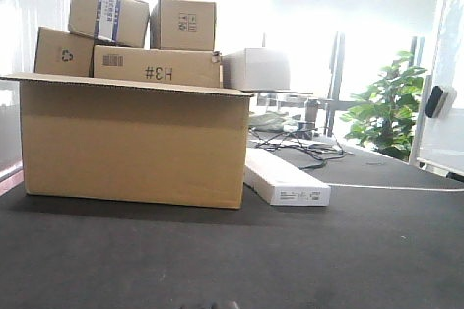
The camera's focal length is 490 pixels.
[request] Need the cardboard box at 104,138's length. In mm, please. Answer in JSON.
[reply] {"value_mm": 434}
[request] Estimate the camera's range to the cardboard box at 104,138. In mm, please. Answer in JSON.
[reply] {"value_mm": 952}
